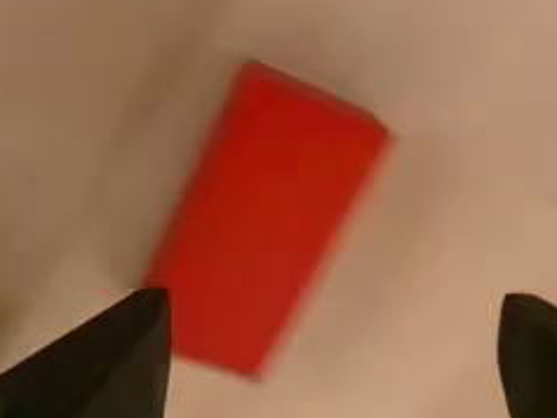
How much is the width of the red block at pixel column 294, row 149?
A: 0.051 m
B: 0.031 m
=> B
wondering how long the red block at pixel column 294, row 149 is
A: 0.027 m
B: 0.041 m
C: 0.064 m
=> C
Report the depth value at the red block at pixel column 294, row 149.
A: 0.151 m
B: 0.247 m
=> A
